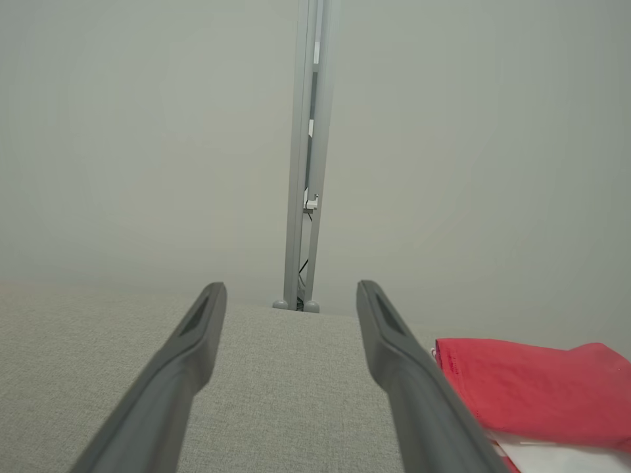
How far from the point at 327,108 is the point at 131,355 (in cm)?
57.3

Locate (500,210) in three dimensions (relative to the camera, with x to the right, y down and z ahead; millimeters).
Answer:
(380, -52, 706)

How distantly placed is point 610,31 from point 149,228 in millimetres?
994

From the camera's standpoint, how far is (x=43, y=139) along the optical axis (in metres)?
0.69

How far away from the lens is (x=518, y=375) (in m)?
0.29

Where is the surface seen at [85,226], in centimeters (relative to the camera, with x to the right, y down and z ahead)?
(-55.5, -2.5, 73.6)

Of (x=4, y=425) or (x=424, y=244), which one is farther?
(x=424, y=244)

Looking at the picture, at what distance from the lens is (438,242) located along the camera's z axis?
2.387ft

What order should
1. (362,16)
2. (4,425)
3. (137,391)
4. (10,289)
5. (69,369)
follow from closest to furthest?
(137,391) → (4,425) → (69,369) → (10,289) → (362,16)

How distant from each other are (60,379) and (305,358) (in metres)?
0.24

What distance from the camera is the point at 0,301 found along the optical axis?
42.1 centimetres

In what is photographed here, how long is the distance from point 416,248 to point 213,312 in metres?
0.69

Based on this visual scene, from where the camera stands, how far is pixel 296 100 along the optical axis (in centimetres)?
67.8

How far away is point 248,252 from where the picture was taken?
744mm

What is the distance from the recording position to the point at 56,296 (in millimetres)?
455

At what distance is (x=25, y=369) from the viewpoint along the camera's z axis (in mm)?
282

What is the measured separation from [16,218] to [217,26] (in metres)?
0.66

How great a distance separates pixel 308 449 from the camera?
0.24 meters

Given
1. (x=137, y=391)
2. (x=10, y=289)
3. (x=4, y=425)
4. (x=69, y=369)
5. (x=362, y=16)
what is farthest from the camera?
(x=362, y=16)

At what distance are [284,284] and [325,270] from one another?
0.335ft

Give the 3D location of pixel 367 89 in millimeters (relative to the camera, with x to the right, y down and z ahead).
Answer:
(101, -289, 673)

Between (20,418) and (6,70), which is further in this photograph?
(6,70)

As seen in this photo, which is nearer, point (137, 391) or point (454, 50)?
point (137, 391)
